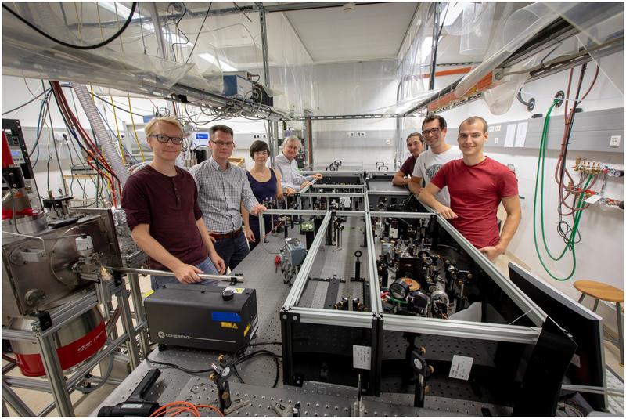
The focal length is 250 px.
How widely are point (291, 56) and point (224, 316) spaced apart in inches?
120

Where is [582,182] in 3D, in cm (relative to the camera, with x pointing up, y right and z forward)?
(26, 260, 241)

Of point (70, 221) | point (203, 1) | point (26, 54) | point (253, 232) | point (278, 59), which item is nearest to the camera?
point (26, 54)

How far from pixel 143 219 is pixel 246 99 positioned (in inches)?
45.7

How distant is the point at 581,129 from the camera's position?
2352 mm

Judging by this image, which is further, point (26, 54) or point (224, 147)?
point (224, 147)

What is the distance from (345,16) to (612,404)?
140 inches

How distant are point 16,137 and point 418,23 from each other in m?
3.33

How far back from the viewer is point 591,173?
7.45ft

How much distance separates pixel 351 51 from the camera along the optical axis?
13.9 feet

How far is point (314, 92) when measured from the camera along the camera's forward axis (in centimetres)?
441

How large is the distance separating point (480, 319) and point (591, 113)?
98.6 inches

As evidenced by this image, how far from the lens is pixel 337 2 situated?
2.35 meters

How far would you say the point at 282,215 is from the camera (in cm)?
216

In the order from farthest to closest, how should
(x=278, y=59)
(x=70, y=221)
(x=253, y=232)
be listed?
(x=278, y=59), (x=253, y=232), (x=70, y=221)

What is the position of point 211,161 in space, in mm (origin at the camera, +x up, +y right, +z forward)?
(341, -724, 1784)

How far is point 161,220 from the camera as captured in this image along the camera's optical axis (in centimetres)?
132

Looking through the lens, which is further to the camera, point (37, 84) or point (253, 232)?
point (37, 84)

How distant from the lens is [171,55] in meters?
1.33

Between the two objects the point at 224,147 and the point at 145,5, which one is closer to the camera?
the point at 145,5

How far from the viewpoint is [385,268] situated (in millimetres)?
1346

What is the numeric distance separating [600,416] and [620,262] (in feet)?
8.23

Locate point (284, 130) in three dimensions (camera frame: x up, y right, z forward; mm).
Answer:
(1373, -496, 4336)
